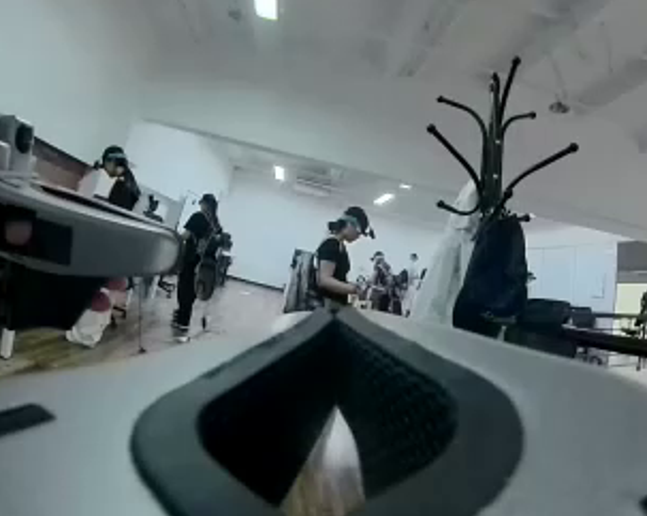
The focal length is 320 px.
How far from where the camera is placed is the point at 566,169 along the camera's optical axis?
3.38 metres

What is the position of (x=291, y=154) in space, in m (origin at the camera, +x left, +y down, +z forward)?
(0.359, -1.113, 3.380)

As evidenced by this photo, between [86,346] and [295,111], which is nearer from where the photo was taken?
[86,346]

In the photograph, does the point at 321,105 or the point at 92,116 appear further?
the point at 321,105

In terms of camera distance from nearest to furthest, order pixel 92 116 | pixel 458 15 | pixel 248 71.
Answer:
pixel 458 15 < pixel 92 116 < pixel 248 71

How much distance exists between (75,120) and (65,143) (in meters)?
0.24

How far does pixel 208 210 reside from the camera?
2.84m

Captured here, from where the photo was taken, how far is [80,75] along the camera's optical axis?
2.12 meters

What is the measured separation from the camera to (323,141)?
132.53 inches

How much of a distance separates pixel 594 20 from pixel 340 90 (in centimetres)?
268.4

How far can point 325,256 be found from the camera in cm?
227.8

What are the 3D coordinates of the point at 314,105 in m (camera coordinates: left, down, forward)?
(0.103, -1.671, 3.279)

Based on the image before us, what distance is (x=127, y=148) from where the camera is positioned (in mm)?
3034

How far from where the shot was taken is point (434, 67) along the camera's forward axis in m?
3.04

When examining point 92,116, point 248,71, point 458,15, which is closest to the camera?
point 458,15

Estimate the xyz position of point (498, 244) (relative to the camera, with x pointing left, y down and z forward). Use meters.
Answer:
(-0.350, -0.013, 0.611)

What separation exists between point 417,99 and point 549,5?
176.9 centimetres

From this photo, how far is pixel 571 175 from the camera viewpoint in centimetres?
339.8

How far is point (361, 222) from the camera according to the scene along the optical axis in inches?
96.75

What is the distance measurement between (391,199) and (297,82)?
2.57 meters

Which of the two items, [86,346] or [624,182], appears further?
[624,182]

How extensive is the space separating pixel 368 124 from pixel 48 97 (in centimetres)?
314.3

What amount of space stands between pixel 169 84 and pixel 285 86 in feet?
4.45
